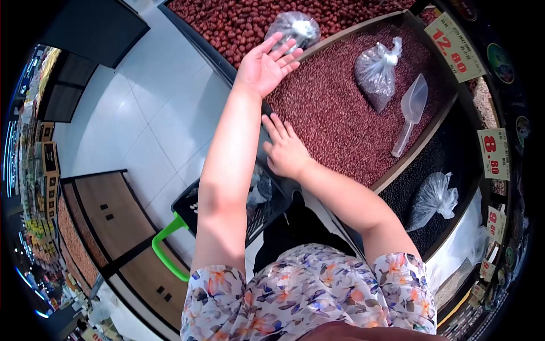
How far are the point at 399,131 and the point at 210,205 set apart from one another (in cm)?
53.4

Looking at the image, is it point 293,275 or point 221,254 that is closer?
point 221,254

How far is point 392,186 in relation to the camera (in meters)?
0.41

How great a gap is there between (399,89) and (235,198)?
562 millimetres

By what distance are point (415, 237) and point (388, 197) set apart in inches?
8.29

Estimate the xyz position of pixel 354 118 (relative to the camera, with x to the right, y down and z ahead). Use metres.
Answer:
(0.225, -0.156, 0.410)

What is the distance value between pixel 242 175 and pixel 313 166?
0.550ft

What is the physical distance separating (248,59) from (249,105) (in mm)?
81

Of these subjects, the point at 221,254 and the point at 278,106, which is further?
the point at 278,106

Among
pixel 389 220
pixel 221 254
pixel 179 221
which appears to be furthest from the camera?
pixel 179 221

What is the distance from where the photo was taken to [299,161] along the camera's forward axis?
1.254 feet

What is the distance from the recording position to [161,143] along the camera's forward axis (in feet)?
4.58

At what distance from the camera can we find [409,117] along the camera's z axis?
35.8 centimetres

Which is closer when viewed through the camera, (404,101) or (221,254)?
(221,254)

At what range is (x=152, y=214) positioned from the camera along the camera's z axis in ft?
4.64

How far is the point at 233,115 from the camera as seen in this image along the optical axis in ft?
0.87

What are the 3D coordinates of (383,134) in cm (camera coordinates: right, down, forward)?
(33.0, -12.4, 41.9)

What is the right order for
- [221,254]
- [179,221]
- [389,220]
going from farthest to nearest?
[179,221], [389,220], [221,254]

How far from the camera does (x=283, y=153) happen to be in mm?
386

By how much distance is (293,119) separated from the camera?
424 millimetres

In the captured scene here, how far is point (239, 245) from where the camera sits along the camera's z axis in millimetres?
268

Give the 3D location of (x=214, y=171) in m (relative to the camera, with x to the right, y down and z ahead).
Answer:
(-0.089, -0.009, 0.270)

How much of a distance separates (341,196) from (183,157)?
4.491ft
